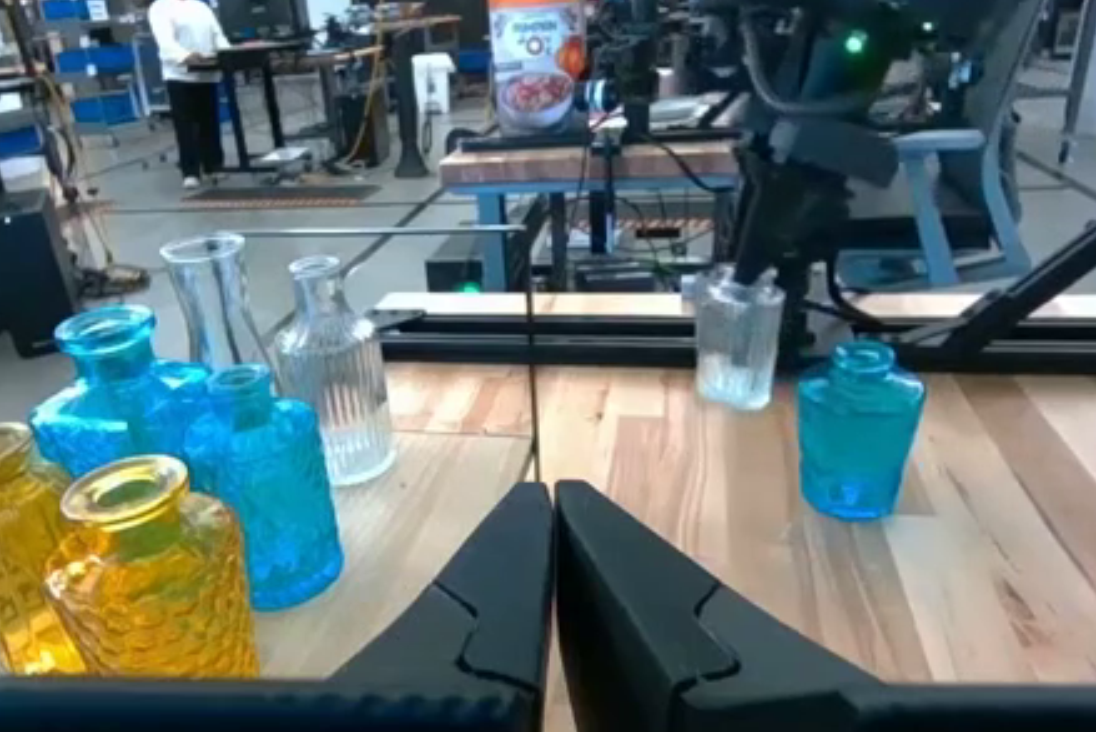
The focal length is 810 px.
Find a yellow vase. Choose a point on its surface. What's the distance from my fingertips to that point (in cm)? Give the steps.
Where the fingertips would meet: at (559, 522), depth ≈ 11.0 cm
Yellow vase: at (143, 568), depth ≈ 29.4 cm
Ahead = object depth − fingertip depth = 29.4 − 11.0 = 18.4 cm
Right of the fingertips ≈ -13.5 cm
Down from the fingertips ≈ 5.0 cm
Straight-line distance = √(ahead² + right² + down²) = √(18.4² + (-13.5)² + 5.0²) = 23.4 cm
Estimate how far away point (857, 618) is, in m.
0.406
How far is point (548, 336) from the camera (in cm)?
75.5
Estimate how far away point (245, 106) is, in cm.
535.5
